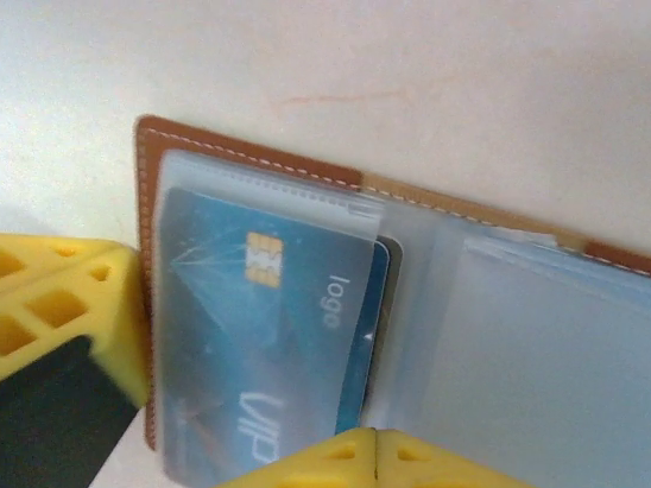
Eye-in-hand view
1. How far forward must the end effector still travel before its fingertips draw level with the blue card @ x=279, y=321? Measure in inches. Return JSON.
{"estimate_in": 0.7}
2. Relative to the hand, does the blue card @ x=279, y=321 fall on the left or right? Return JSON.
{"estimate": "left"}
